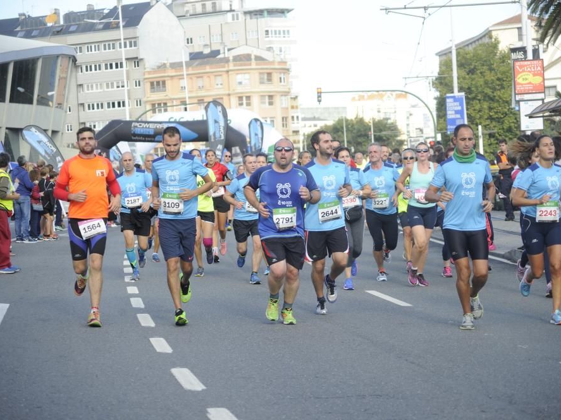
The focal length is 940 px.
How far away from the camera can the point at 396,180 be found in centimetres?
1360

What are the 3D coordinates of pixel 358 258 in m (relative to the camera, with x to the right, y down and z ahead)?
(1.46, 0.92, 17.65)

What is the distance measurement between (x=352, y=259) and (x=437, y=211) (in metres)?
2.77

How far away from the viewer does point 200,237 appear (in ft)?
51.4

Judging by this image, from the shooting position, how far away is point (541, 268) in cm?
973

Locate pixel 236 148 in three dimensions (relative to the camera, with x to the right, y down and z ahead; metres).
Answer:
(-2.35, -3.34, 50.69)

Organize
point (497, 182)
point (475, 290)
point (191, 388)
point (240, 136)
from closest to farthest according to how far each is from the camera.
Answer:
point (191, 388)
point (475, 290)
point (497, 182)
point (240, 136)

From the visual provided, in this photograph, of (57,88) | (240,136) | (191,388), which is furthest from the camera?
(57,88)

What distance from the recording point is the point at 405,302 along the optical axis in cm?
1136

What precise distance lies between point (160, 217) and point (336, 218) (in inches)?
75.8

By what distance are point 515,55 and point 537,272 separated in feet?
53.8

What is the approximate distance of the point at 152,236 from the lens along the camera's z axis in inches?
746

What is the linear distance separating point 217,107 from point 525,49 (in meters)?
19.0

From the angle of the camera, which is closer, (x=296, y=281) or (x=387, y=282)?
(x=296, y=281)

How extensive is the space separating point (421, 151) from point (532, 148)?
3508 mm

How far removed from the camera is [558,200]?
960 centimetres

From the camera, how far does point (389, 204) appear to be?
13.7 metres

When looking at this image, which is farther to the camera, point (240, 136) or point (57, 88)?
point (57, 88)

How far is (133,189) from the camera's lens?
1488 cm

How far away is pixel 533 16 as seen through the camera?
48.5ft

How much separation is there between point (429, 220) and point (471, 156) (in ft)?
14.0

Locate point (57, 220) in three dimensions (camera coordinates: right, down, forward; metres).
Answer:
(-7.58, 0.37, 32.01)

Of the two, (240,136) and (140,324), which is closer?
(140,324)
